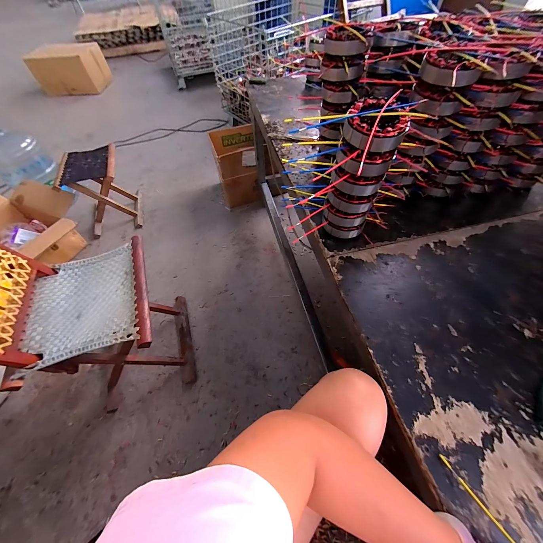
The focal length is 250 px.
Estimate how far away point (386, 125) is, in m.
0.347
